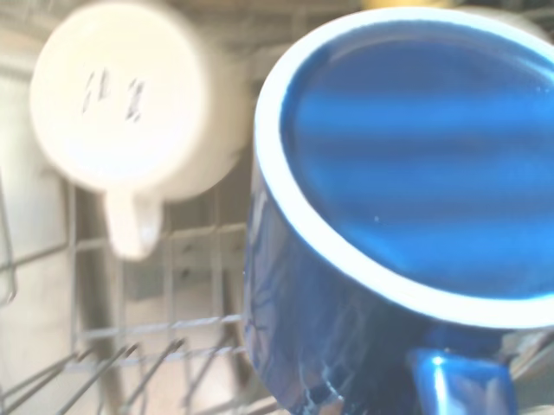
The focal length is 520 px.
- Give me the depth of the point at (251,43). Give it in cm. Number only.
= 32.7
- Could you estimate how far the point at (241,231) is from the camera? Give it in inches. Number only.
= 14.5
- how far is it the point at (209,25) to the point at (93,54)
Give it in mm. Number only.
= 84
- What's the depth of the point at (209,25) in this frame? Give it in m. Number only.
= 0.321
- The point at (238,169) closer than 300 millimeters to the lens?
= No
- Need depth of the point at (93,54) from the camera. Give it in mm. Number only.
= 264
